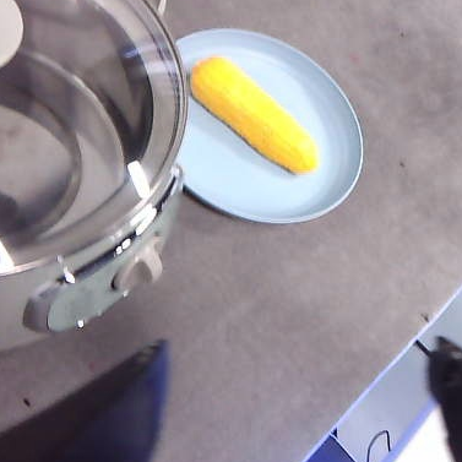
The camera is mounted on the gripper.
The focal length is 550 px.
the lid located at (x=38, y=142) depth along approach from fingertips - 0.25 metres
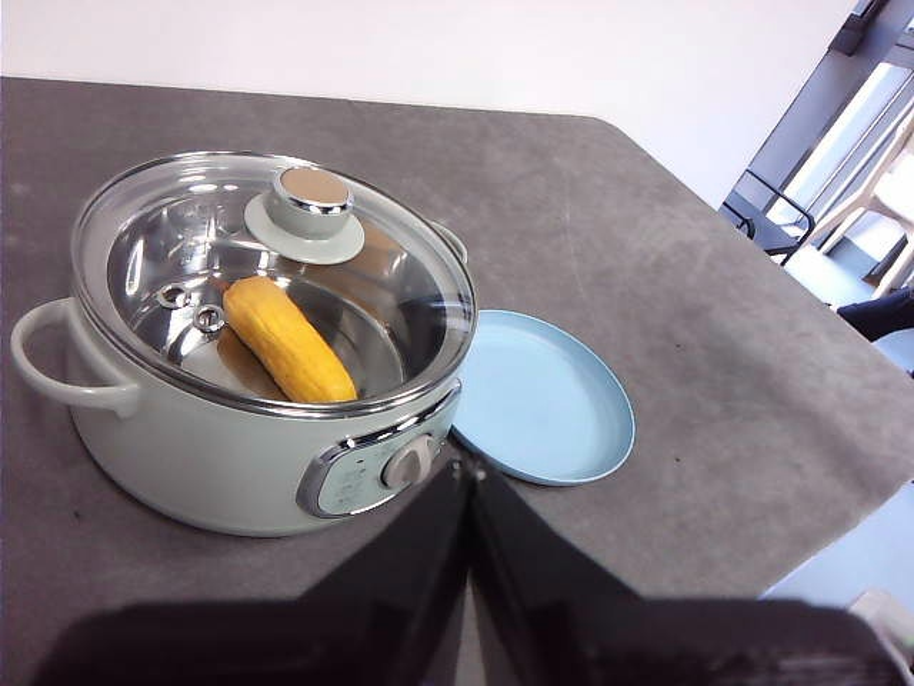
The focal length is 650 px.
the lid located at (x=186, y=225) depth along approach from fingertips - 0.33 metres
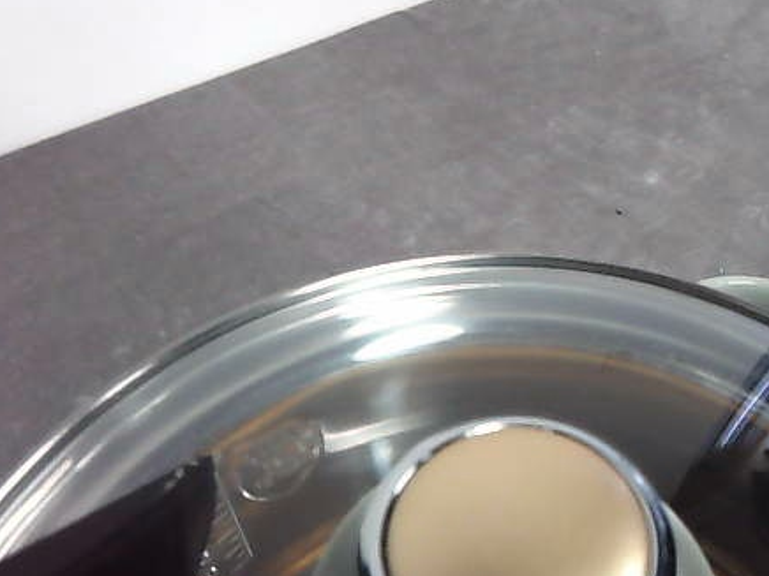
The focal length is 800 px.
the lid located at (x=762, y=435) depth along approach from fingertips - 0.08 metres
